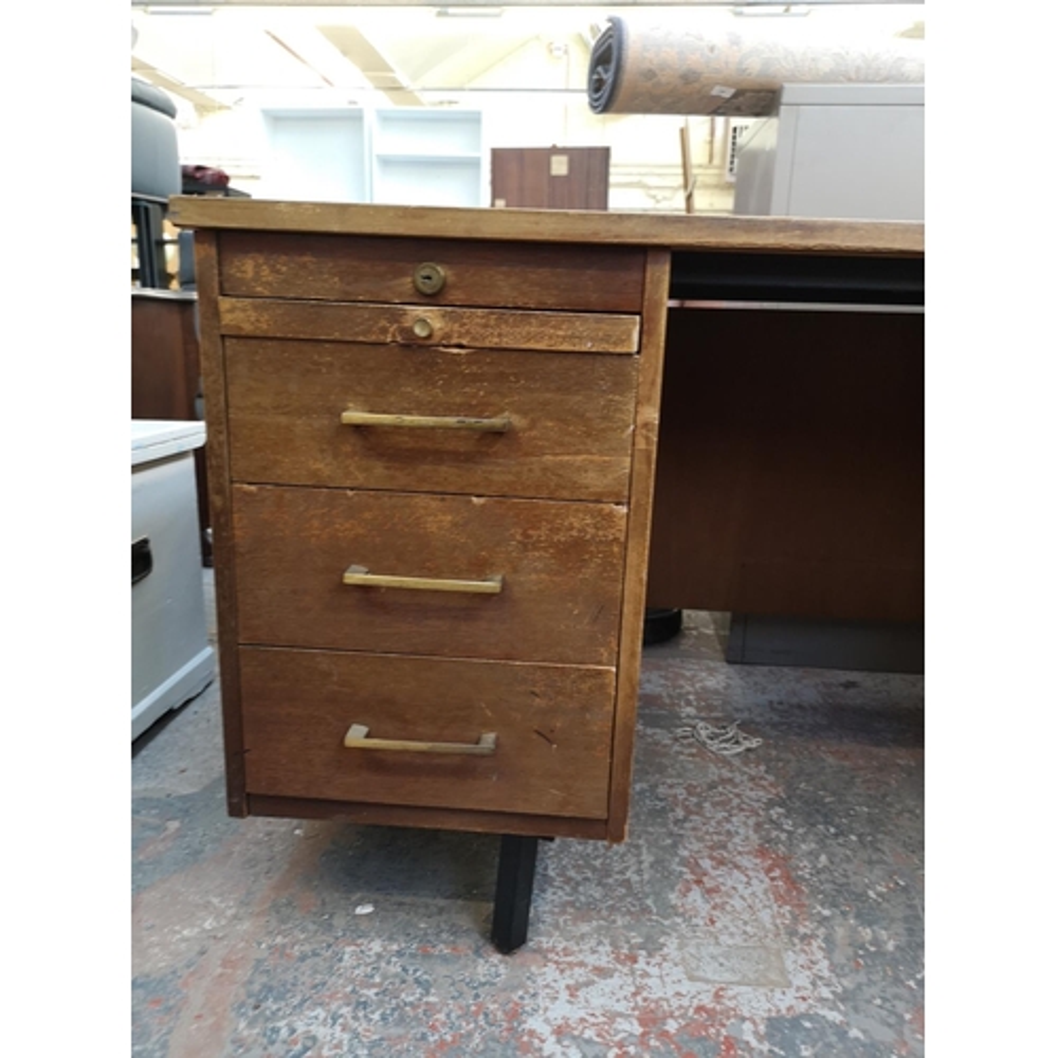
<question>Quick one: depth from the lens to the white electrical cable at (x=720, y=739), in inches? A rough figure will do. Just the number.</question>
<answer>54</answer>
